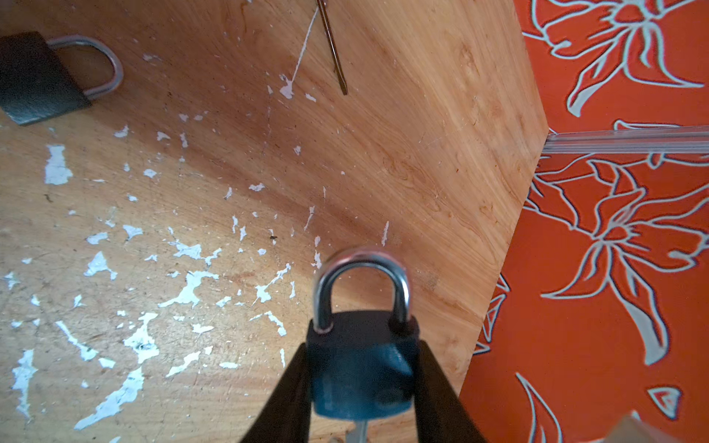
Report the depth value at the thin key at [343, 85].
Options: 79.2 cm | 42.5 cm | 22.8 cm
22.8 cm
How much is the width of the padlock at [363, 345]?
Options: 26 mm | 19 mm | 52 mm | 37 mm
37 mm
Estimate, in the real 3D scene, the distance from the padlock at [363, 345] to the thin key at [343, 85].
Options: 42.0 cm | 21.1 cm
21.1 cm
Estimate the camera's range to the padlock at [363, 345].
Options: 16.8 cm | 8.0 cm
8.0 cm
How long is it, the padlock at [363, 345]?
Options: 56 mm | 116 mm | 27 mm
56 mm
